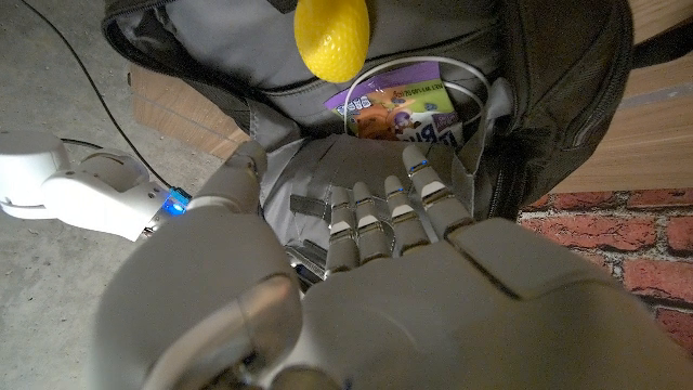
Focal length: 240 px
What's the range from the camera to the purple packet at x=403, y=108?
286 mm
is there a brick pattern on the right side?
yes, a red brick pattern
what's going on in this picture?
a grey robot hand is reaching toward an open dark backpack with a colorful snack packet and a white cable in it, with a yellow lemon-like object above and a white robot arm off to the left.
